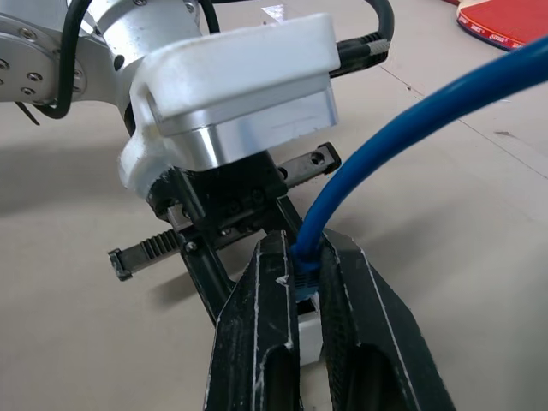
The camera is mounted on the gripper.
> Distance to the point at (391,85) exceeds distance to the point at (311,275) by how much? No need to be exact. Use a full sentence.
The distance from the camera to the point at (391,85) minus the distance to the point at (311,275) comes out to 0.19 m.
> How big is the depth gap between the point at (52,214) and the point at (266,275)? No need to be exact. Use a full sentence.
Along the optical axis, the point at (52,214) is offset behind the point at (266,275) by 0.12 m.
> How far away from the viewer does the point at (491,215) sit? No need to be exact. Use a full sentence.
The image puts the point at (491,215) at a depth of 0.19 m.
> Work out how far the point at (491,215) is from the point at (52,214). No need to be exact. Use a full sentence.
The point at (52,214) lies at a distance from the point at (491,215) of about 0.25 m.
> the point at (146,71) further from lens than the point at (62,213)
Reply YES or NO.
NO
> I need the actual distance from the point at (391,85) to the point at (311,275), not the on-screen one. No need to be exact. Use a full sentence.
The real-world distance between the point at (391,85) and the point at (311,275) is approximately 0.24 m.
